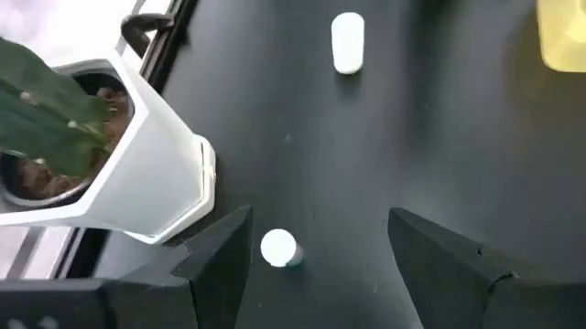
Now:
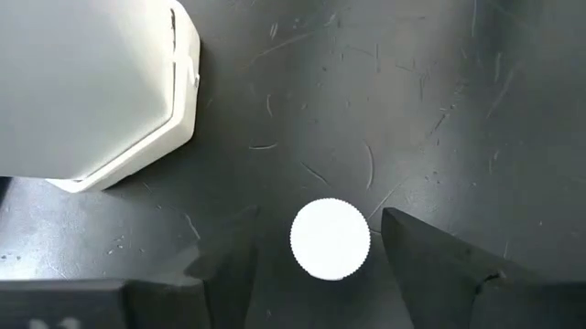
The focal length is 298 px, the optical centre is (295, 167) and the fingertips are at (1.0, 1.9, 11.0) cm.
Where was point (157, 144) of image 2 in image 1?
[194, 214]
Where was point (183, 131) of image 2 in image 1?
[208, 205]
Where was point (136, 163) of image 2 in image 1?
[183, 225]
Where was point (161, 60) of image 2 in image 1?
[197, 171]
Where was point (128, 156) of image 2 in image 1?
[179, 222]
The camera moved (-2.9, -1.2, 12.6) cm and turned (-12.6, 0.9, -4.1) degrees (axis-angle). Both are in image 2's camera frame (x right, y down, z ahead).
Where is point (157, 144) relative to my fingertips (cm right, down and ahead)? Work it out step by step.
Same point in image 1: (194, 214)
Lens distortion: small
With the camera's turn undone = (194, 214) rotated by (12.6, -0.9, 4.1) degrees = (189, 141)
Disparity in x = 189 - 157 = 32 px
Pixels from centre = 189 - 295 = -106 px
Depth = (focal length · move right - pixels from centre · move ahead) / disparity = (298 · (-2.9) - (-106) · 12.6) / 32 = (-864.2 - (-1335.6)) / 32 = 471.4 / 32 = 14.7 cm
Right of the camera = (x - centre x) · depth / focal length = (157 - 295) · 14.7 / 298 = -6.8 cm
Down from the camera = (y - centre y) · depth / focal length = (144 - 167) · 14.7 / 298 = -1.1 cm
Offset = (right, down, depth) - fingertips = (-6.8, -1.1, 14.7) - (1.0, 1.9, 11.0) = (-7.8, -3.0, 3.7) cm
Between the fingers? no
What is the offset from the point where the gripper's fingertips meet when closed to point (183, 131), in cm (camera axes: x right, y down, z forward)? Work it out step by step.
Same point in image 1: (208, 205)
Lens distortion: small
With the camera's turn undone = (208, 205) rotated by (12.6, -0.9, 4.1) degrees = (203, 133)
Disparity in x = 203 - 183 = 20 px
Pixels from centre = 203 - 295 = -92 px
Depth = (focal length · move right - pixels from centre · move ahead) / disparity = (298 · (-2.9) - (-92) · 12.6) / 20 = (-864.2 - (-1159.2)) / 20 = 295 / 20 = 14.8 cm
Right of the camera = (x - centre x) · depth / focal length = (183 - 295) · 14.8 / 298 = -5.6 cm
Down from the camera = (y - centre y) · depth / focal length = (131 - 167) · 14.8 / 298 = -1.8 cm
Offset = (right, down, depth) - fingertips = (-5.6, -1.8, 14.8) - (1.0, 1.9, 11.0) = (-6.6, -3.7, 3.8) cm
Between the fingers? no
